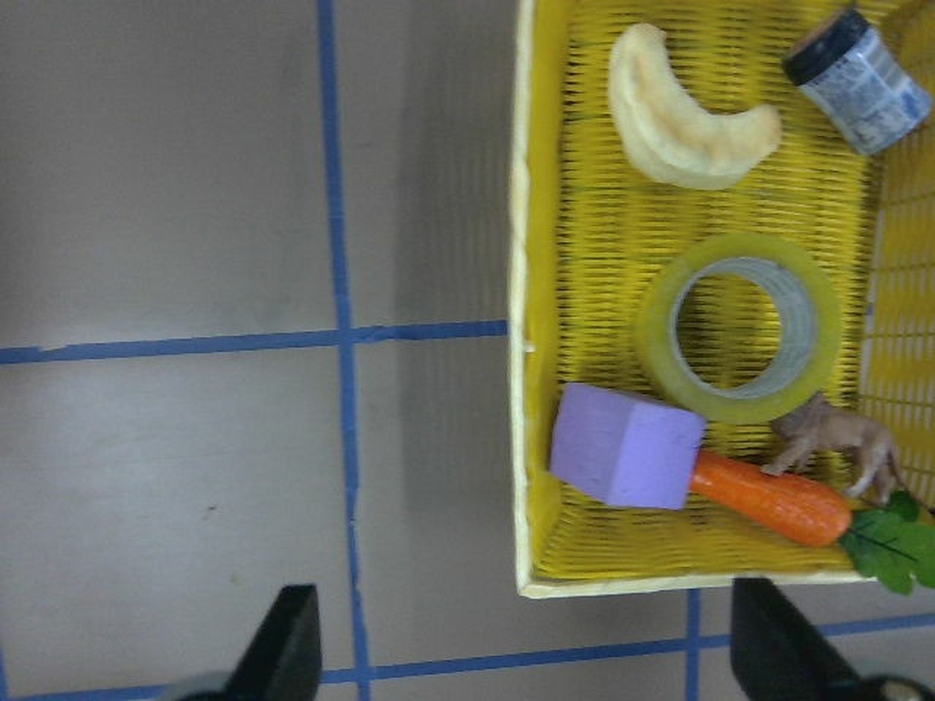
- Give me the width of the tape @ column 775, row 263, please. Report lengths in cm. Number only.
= 11.3
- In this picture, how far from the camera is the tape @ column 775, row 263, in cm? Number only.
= 38.9
